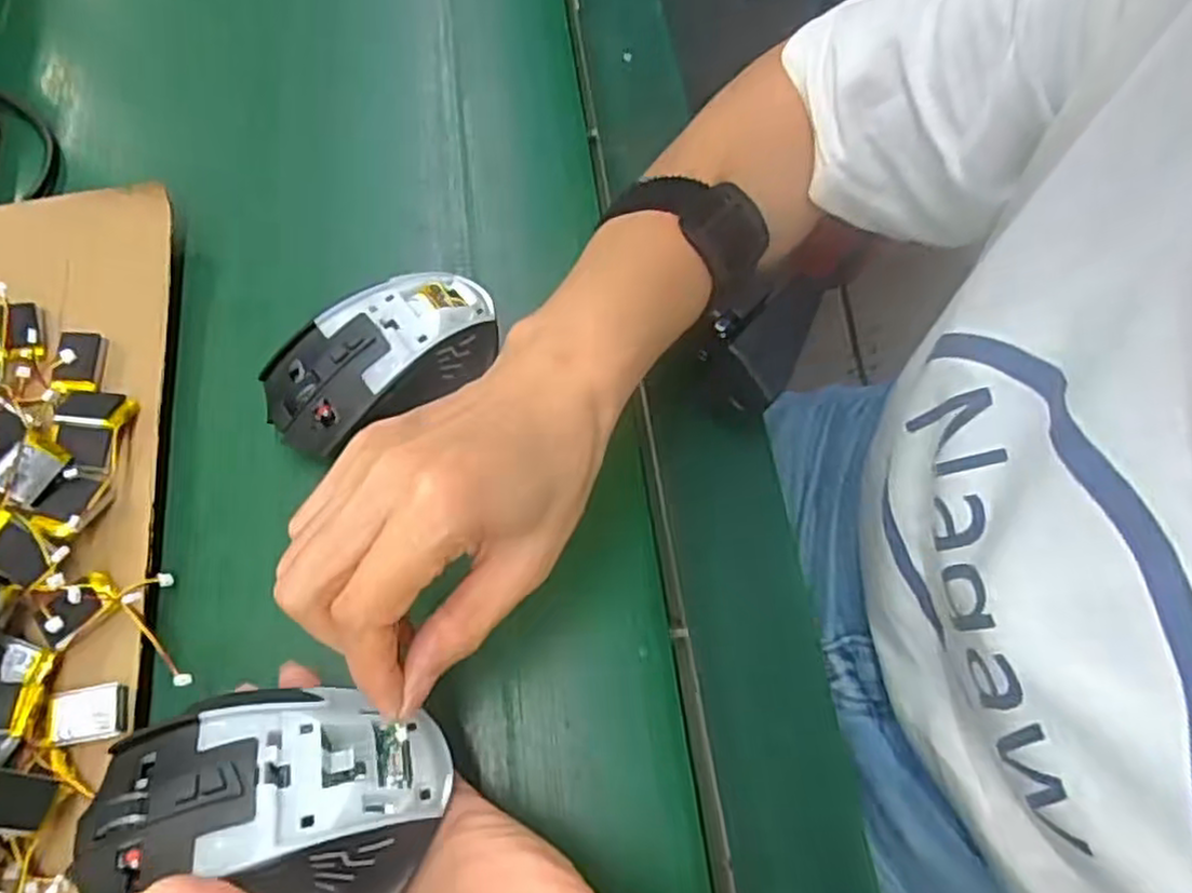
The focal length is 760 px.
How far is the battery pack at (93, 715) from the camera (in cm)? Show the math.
Opposite edges: (48, 715), (127, 715)
True size ≈ 3.2 cm
Size in pixels = 127 - 48 = 79 px
Depth = focal length × true size / size in pixels = 760 × 3.2 / 79 = 30.8 cm
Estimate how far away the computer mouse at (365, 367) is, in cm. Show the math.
Opposite edges: (268, 423), (491, 297)
True size ≈ 12.1 cm
Size in pixels = √((491 - 268)² + (423 - 297)²) = 256 px
Depth = focal length × true size / size in pixels = 760 × 12.1 / 256 = 35.9 cm
